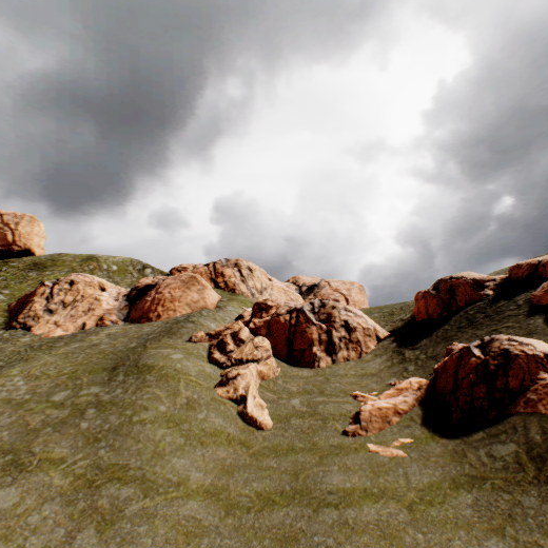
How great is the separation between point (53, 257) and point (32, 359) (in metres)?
44.7

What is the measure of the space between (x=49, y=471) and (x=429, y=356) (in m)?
21.0

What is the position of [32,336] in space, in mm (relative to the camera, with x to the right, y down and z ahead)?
(-22258, 5802, 33288)

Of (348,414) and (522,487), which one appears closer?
(522,487)

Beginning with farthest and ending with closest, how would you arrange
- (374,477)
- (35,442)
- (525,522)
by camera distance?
1. (35,442)
2. (374,477)
3. (525,522)

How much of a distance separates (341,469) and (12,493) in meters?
11.9

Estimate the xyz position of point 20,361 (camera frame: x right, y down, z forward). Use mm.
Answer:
(-17636, 6160, 25282)

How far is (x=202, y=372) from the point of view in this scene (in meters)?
21.5

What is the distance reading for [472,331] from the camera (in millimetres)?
21337

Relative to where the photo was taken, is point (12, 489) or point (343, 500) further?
point (12, 489)

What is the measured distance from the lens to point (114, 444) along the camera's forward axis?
15.3m

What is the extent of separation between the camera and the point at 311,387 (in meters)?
22.3

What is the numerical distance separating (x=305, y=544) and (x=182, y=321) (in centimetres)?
2255

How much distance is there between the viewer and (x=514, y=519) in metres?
9.24

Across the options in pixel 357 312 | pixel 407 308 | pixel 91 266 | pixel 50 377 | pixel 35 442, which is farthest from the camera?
pixel 91 266

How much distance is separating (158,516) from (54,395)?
11.2m

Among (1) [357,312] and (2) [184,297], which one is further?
(2) [184,297]

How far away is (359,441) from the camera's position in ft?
49.7

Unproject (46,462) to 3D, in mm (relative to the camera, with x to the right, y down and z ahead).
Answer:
(-8991, 7512, 14445)

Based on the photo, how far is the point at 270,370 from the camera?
2370 cm

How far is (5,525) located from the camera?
464 inches

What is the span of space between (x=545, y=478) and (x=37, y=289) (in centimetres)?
4745

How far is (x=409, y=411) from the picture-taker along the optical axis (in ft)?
54.3
